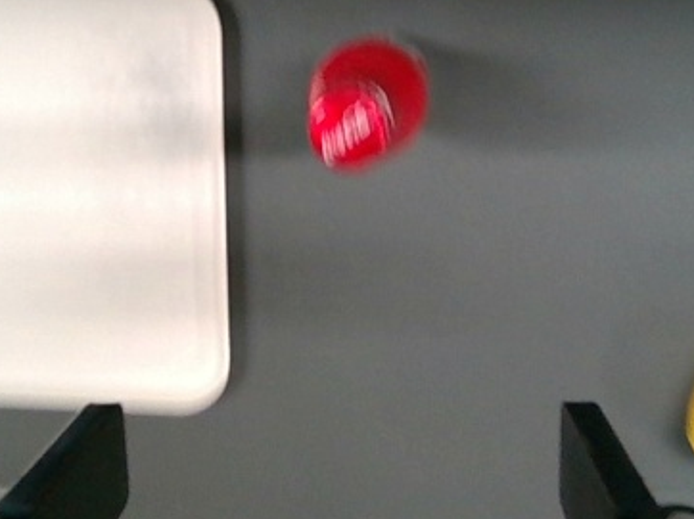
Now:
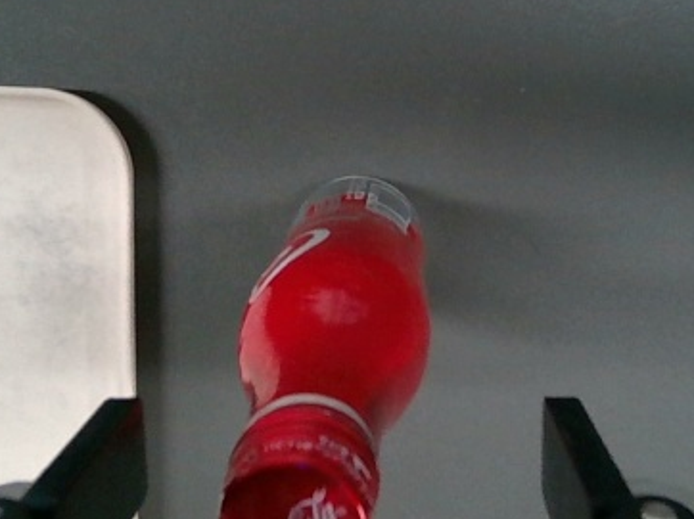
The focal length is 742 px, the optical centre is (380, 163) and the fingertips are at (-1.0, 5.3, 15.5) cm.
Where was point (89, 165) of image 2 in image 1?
[191, 28]
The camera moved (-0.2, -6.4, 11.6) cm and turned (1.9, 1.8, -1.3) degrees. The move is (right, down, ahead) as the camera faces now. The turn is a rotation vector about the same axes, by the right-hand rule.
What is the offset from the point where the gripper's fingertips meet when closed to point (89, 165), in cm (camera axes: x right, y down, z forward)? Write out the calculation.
In image 1: (191, 28)
Lens distortion: small
Corrected for the turn = (191, 28) rotated by (-1.9, -1.8, 1.3) degrees = (170, 48)
Shift in y = 48 - 165 = -117 px
Pixels from centre = 48 - 163 = -115 px
Depth = (focal length * move down - pixels from centre * move ahead) / shift = (742 * (-6.4) - (-115) * 11.6) / (-117) = (-4748.8 - (-1334)) / (-117) = -3414.8 / (-117) = 29.2 cm
Right of the camera = (x - centre x) * depth / focal length = (89 - 380) * 29.2 / 742 = -11.5 cm
Down from the camera = (y - centre y) * depth / focal length = (165 - 163) * 29.2 / 742 = 0.1 cm
Offset = (right, down, depth) - fingertips = (-11.5, 0.1, 29.2) - (-1.0, 5.3, 15.5) = (-10.5, -5.2, 13.7) cm
If I closed now, would that point be between the fingertips? no
